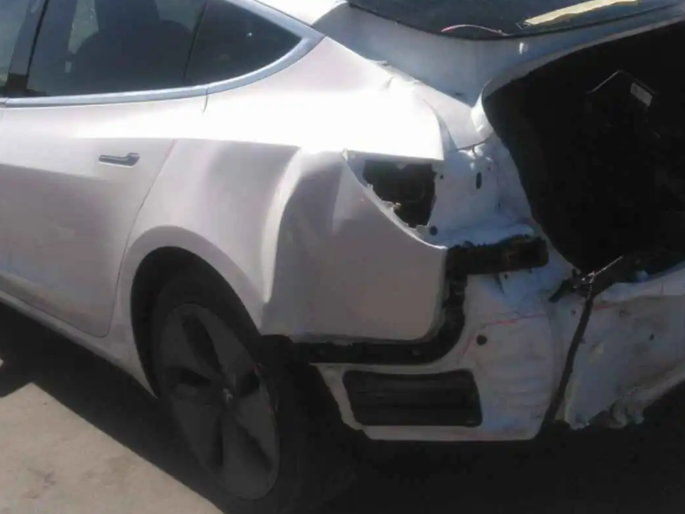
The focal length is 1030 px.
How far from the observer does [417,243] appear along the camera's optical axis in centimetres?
240

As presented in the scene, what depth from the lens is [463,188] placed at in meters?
2.42

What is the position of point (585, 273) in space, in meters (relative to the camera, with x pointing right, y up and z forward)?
(0.60, -0.04, 2.56)

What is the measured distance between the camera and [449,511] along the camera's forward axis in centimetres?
323

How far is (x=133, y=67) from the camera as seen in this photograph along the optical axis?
3421 mm

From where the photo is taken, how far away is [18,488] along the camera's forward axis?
363 centimetres

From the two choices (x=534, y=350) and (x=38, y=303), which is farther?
(x=38, y=303)

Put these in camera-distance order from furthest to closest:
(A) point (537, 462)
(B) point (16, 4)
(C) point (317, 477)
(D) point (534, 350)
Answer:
(B) point (16, 4) > (A) point (537, 462) > (C) point (317, 477) > (D) point (534, 350)

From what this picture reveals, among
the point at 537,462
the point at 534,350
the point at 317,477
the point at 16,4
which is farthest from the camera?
the point at 16,4

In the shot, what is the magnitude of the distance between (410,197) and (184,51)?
115cm

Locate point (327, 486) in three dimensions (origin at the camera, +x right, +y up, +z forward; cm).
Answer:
(-4, -65, 296)

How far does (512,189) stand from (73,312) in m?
1.85

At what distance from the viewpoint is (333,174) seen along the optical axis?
2536mm

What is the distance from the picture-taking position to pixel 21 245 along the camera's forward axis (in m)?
3.88

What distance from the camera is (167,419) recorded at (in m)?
3.87

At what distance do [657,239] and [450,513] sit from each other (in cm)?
107

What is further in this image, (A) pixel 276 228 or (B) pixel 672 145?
(B) pixel 672 145

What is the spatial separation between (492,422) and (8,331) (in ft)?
10.4

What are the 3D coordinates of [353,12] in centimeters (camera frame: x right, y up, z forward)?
(3, 68, 284)

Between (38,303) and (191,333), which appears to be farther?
(38,303)

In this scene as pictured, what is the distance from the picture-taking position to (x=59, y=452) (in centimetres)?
385

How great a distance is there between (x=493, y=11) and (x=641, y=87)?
47cm

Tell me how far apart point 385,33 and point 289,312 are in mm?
795
